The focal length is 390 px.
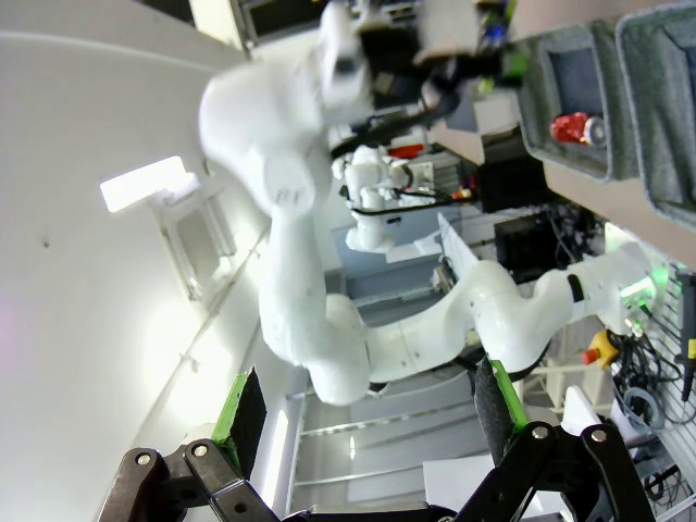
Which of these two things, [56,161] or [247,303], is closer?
[56,161]

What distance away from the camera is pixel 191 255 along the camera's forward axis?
2739 millimetres

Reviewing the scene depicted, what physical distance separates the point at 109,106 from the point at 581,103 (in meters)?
2.536

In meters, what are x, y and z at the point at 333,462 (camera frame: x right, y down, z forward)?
(-0.128, 1.719, 3.274)

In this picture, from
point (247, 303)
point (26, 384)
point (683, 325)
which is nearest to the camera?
point (683, 325)

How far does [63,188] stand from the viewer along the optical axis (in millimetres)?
1585

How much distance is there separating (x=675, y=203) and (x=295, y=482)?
11.169ft

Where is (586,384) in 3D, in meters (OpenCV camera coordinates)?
(1.506, 0.720, 2.123)

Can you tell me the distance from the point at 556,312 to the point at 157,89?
314.1cm

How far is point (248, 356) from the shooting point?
315.2 cm

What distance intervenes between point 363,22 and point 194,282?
8.298 ft

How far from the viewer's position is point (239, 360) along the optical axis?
300.6 cm

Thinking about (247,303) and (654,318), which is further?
(247,303)

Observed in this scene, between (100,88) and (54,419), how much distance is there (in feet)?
6.317

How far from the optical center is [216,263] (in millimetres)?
3093

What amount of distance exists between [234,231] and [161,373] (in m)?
1.825

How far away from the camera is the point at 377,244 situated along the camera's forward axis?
1749mm

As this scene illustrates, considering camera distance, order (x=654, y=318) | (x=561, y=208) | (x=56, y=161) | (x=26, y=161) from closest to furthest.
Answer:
(x=654, y=318)
(x=26, y=161)
(x=56, y=161)
(x=561, y=208)

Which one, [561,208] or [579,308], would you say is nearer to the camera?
[579,308]

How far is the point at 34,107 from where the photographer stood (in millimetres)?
1394

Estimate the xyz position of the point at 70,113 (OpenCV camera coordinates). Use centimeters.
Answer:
(-151.4, -85.3, 167.4)

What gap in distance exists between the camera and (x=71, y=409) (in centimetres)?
133.6

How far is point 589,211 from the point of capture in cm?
214.1
